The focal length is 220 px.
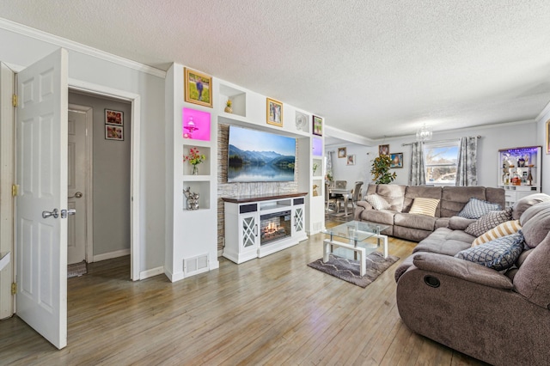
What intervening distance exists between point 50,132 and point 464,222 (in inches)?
187

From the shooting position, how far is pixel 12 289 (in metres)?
1.84

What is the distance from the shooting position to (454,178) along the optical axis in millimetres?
6078

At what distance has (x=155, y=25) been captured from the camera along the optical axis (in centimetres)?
185

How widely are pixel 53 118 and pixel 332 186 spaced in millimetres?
7445

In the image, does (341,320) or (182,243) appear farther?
(182,243)

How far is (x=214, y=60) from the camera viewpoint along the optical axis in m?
2.43

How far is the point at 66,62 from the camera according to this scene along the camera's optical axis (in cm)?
155

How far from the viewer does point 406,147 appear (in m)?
6.84

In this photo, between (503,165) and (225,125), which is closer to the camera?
(225,125)

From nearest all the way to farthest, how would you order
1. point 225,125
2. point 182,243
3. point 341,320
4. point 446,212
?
point 341,320 < point 182,243 < point 225,125 < point 446,212

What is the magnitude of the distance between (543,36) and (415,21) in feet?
4.08

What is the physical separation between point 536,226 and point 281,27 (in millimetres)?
2395

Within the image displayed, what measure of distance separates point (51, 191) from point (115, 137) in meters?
1.97

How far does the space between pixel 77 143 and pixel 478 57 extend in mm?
4773

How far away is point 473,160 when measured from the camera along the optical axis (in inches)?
221

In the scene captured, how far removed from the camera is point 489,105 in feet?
12.8

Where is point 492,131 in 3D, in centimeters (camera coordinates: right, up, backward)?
(531, 125, -545)

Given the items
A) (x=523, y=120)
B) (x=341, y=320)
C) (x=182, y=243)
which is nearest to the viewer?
(x=341, y=320)

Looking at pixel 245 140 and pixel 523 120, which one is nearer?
pixel 245 140

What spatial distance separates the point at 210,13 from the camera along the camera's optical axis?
1.70 m

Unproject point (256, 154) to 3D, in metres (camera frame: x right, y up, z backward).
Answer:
(-0.30, 0.46, -3.57)

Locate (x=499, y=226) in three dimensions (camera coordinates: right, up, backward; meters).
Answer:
(2.22, -0.43, -2.21)
